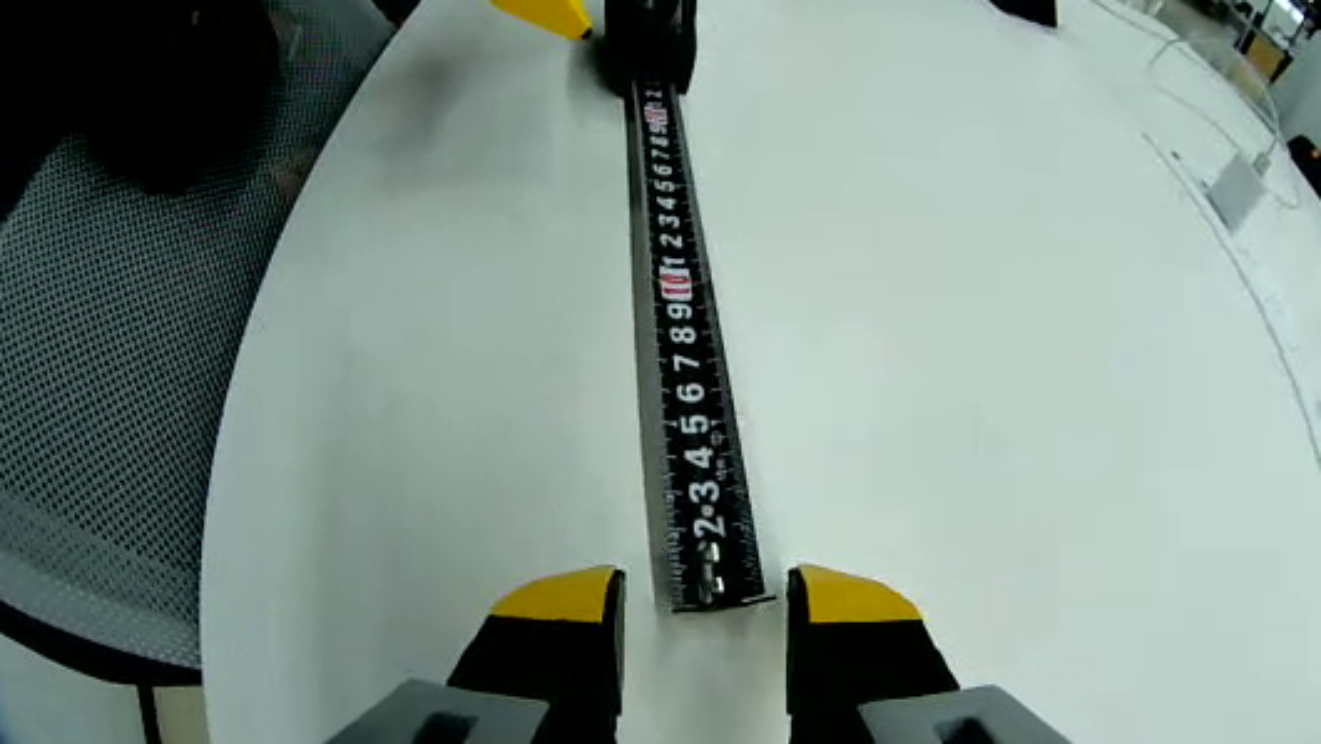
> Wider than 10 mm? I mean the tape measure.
Yep
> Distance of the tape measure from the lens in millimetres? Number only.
129
